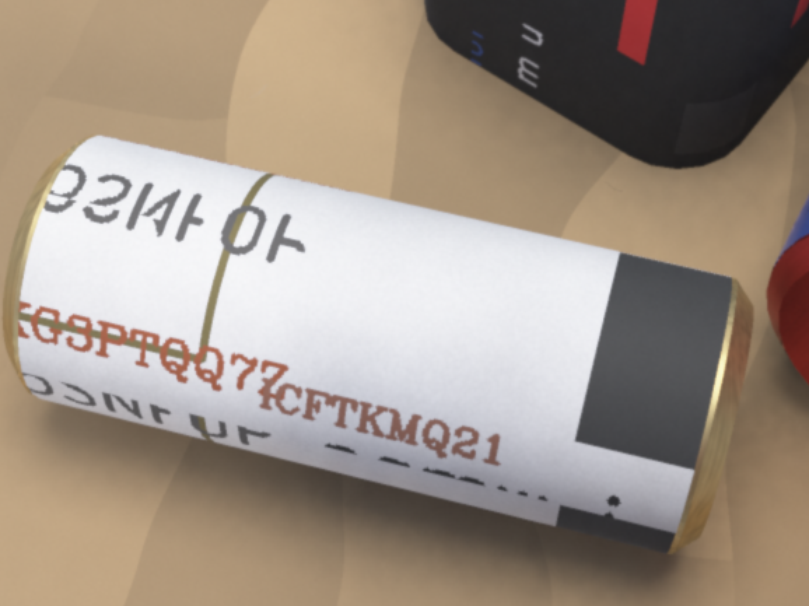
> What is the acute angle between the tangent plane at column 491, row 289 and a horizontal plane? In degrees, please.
4
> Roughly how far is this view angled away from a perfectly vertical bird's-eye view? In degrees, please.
30
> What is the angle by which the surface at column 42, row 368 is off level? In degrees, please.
76
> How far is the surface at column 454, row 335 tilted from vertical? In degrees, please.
72
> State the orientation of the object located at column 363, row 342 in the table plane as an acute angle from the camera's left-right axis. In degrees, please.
15
